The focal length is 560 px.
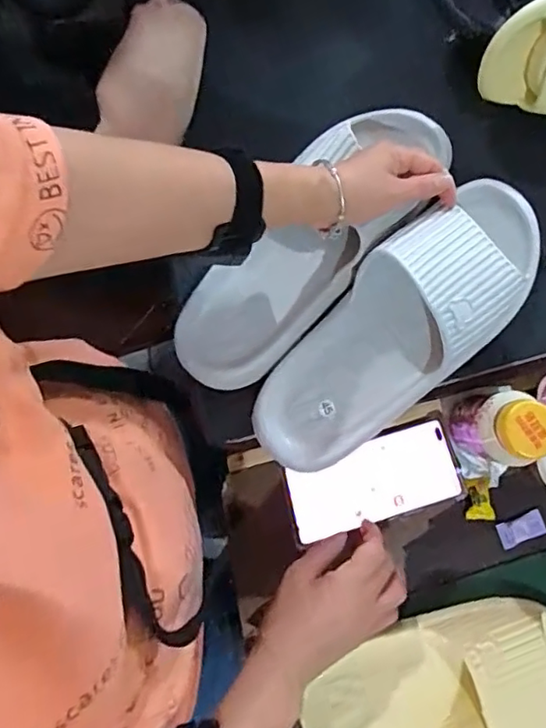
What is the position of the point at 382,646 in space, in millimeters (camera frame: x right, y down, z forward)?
(101, 239, 526)

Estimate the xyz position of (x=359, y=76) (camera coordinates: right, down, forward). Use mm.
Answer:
(87, -291, 517)

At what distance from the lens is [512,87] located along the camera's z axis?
1.466ft

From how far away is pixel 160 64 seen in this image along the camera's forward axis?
0.46m

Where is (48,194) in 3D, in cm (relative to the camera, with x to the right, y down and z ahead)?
(-10.2, -8.1, 27.1)

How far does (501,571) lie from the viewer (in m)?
0.53

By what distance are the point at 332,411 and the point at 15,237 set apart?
0.27 m

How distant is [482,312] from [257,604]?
332 millimetres

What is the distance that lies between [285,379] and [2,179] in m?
0.25

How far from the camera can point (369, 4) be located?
1.704ft

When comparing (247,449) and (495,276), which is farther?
(247,449)

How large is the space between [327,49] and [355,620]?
1.702ft

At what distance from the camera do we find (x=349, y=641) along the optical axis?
1.576 ft

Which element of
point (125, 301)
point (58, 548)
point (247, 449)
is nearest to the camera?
point (58, 548)

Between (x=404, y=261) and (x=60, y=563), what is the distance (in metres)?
0.27

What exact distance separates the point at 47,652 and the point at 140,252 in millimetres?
193

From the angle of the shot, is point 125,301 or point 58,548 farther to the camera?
point 125,301

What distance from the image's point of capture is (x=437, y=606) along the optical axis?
53.2cm

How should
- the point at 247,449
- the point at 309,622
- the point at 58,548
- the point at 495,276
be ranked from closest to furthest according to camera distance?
the point at 58,548 < the point at 495,276 < the point at 309,622 < the point at 247,449

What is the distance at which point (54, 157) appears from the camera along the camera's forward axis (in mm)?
269

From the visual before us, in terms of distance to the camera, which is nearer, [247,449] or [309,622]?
[309,622]

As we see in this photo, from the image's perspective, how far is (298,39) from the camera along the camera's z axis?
52.5 cm

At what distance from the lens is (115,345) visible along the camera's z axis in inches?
20.93
